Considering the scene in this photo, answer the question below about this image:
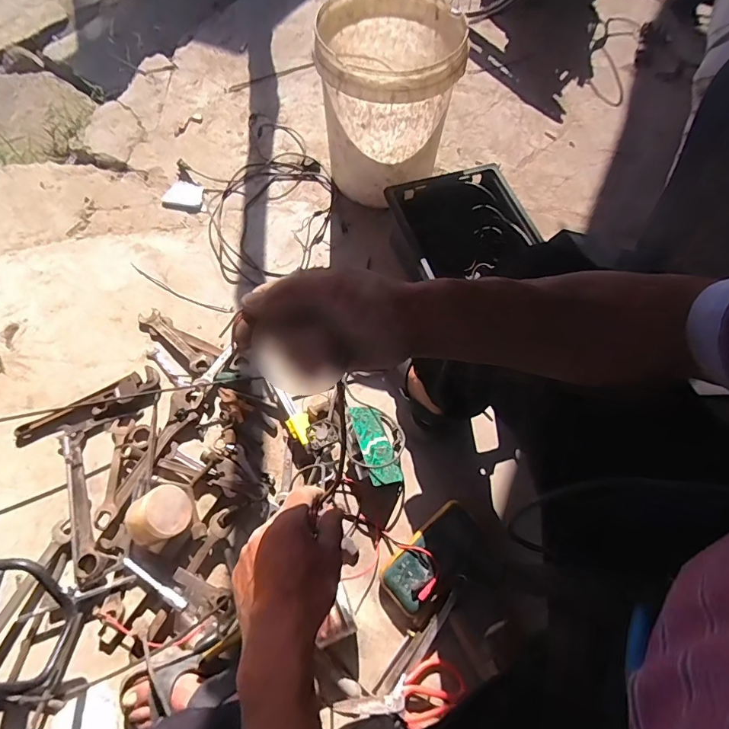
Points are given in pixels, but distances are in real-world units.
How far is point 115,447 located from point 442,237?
31.66 inches

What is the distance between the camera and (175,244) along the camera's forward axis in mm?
1060

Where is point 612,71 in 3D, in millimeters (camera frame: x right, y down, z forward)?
(826, -976, 1449)

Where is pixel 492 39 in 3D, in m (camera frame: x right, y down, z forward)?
(0.431, -1.093, 1.459)

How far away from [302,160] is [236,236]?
308mm

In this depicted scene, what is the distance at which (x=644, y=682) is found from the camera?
28.7 cm

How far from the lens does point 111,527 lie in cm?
76.8

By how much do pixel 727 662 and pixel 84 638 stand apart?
0.891 metres

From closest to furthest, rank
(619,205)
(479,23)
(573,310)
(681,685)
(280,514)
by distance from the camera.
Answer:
(681,685), (573,310), (280,514), (619,205), (479,23)

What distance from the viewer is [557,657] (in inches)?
17.72

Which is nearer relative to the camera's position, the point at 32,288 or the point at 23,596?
the point at 23,596

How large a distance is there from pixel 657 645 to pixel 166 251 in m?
1.112

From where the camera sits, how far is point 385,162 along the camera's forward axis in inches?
38.38

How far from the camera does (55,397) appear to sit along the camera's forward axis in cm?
87.8

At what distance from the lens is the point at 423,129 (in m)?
0.923

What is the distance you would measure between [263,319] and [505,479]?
68.0cm

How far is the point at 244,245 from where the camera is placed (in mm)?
1037

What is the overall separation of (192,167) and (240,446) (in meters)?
0.789

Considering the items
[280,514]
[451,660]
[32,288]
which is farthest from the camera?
[32,288]

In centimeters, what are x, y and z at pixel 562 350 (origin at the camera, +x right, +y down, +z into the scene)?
(16.1, -1.2, 35.7)

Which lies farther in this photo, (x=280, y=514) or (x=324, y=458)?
(x=324, y=458)

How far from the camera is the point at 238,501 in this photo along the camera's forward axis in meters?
0.790

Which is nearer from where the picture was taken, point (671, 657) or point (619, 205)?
point (671, 657)
